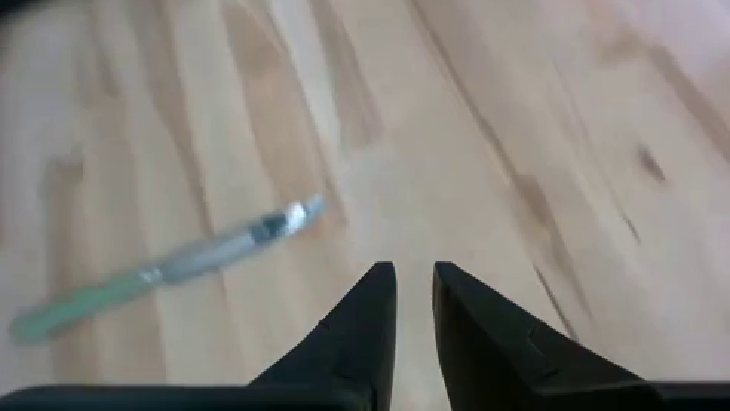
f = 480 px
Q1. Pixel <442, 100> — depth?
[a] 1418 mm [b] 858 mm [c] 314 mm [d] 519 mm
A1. c

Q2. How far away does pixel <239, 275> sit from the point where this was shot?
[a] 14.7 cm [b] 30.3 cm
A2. b

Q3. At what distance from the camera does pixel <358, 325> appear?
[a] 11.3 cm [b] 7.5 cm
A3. b

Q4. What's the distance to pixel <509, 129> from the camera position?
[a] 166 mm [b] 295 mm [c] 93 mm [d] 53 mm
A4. b

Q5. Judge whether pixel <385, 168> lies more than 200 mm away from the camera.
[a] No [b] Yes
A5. b

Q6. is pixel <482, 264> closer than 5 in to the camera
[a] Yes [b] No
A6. b

